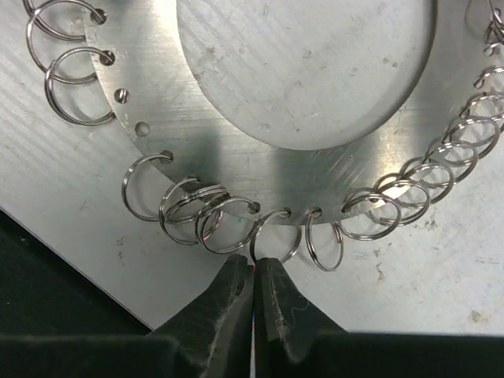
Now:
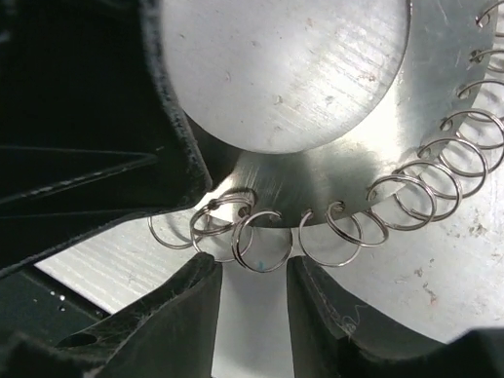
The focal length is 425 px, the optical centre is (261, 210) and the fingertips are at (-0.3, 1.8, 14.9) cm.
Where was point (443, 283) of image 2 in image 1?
[391, 266]
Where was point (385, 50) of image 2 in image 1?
[413, 43]
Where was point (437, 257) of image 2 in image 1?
[394, 242]
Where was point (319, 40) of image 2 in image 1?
[362, 9]
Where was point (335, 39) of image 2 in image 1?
[376, 14]
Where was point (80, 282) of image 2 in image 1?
[8, 200]
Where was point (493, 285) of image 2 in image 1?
[427, 274]
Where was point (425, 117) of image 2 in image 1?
[419, 134]
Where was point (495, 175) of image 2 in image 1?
[456, 183]
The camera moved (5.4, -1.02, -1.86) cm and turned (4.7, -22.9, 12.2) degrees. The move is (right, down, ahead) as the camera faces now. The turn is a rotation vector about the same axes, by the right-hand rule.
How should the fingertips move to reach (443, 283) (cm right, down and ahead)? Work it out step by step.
Match in image 1: (391, 266)
Lens distortion: small
Corrected for the turn = (391, 266) rotated by (-4.7, 22.9, -12.2) degrees = (636, 263)
Shift in x = 636 - 443 = 193 px
Pixels from centre = 636 - 261 = 375 px
Depth = (focal length * move right - pixels from centre * move ahead) / shift = (425 * 5.4 - 375 * (-1.86)) / 193 = (2295 - (-697.5)) / 193 = 2992.5 / 193 = 15.5 cm
Right of the camera = (x - centre x) * depth / focal length = (443 - 261) * 15.5 / 425 = 6.6 cm
Down from the camera = (y - centre y) * depth / focal length = (283 - 210) * 15.5 / 425 = 2.7 cm
Offset = (right, down, depth) - fingertips = (6.6, 2.7, 15.5) - (-0.3, 1.8, 14.9) = (6.9, 0.9, 0.6) cm
Between the fingers? no
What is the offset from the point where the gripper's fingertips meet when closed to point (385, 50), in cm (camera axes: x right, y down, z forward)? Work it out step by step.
Match in image 1: (413, 43)
Lens distortion: small
Corrected for the turn = (413, 43) rotated by (-4.7, 22.9, -12.2) degrees = (589, -7)
Shift in x = 589 - 385 = 204 px
Pixels from centre = 589 - 261 = 328 px
Depth = (focal length * move right - pixels from centre * move ahead) / shift = (425 * 5.4 - 328 * (-1.86)) / 204 = (2295 - (-610.08)) / 204 = 2905.08 / 204 = 14.2 cm
Right of the camera = (x - centre x) * depth / focal length = (385 - 261) * 14.2 / 425 = 4.1 cm
Down from the camera = (y - centre y) * depth / focal length = (50 - 210) * 14.2 / 425 = -5.3 cm
Offset = (right, down, depth) - fingertips = (4.1, -5.3, 14.2) - (-0.3, 1.8, 14.9) = (4.4, -7.1, -0.7) cm
Between the fingers? no
